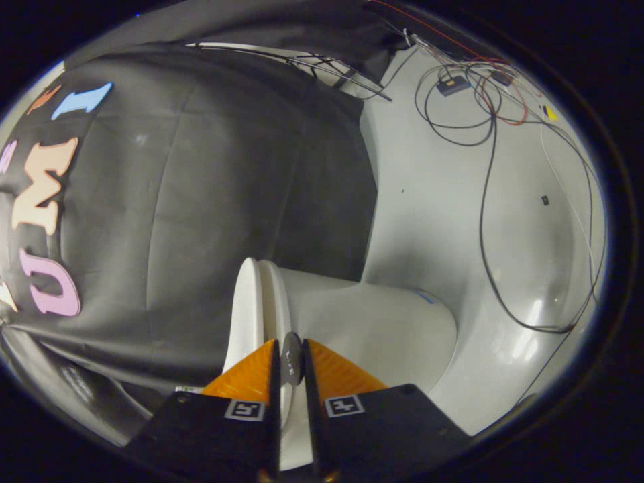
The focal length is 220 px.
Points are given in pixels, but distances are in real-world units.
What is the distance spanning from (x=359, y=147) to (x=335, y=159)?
104 millimetres

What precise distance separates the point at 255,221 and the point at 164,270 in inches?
11.29

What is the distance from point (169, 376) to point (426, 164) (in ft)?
3.52

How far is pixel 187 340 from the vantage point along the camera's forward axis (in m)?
0.50

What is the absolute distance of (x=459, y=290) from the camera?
29.1cm

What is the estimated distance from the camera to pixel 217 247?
0.48 metres

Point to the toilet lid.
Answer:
[245, 314]

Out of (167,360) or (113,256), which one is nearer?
(113,256)

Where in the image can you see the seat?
(274,306)

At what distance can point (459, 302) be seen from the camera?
0.925 feet

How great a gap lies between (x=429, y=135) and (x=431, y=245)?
30.0cm

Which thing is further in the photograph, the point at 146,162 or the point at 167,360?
the point at 167,360

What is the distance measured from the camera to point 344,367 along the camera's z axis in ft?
0.31

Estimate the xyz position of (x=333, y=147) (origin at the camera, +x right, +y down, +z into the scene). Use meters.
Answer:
(0.037, -0.289, 0.533)

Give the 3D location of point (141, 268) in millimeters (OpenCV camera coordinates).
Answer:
(-471, 81, 416)

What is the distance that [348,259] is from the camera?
588 mm

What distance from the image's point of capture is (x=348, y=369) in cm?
9.3

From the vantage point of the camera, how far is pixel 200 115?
386mm

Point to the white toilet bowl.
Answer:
(380, 322)

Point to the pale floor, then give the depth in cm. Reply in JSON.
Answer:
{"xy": [441, 221], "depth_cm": 36.7}
